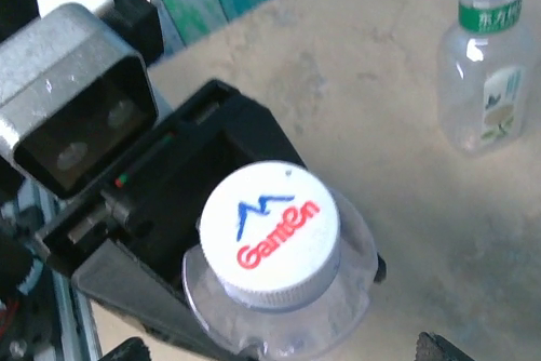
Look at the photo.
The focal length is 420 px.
Input: If the photo is cropped starting at the upper edge, would the short bottle at (486, 55) be removed before the white cap at (270, 217)?
Output: yes
Input: If this photo were flipped vertically, top to bottom, would the short bottle at (486, 55) be on the left or right side of the white cap at (270, 217)?
Output: right
Input: Seen from the camera, does reaching the short bottle at (486, 55) from its left put the hand between the white cap at (270, 217) and the short bottle at (486, 55)?
Output: yes
Input: Sweeping your gaze down the frame from its upper edge, which would you notice first, the short bottle at (486, 55) or the white cap at (270, 217)?
Output: the short bottle
Input: To get the short bottle at (486, 55) sharp after focusing on the white cap at (270, 217), would the focus have to move farther out?
Output: yes
